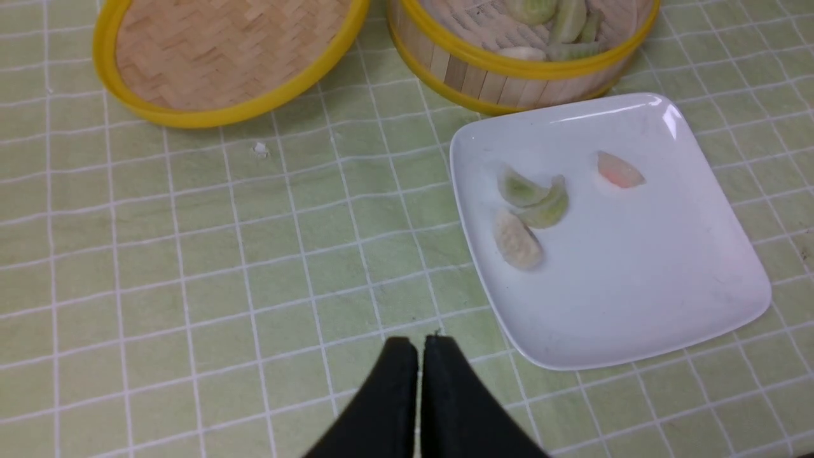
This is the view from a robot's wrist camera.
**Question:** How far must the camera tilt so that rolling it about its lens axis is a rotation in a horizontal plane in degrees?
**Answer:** 25 degrees

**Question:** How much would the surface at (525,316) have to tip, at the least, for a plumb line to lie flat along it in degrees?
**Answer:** 81 degrees

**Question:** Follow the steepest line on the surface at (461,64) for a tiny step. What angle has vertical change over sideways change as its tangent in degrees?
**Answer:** 87 degrees

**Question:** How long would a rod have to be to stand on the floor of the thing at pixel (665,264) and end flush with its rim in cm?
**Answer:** 1.7 cm

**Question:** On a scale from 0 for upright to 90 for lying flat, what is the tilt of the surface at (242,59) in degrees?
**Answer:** 70 degrees

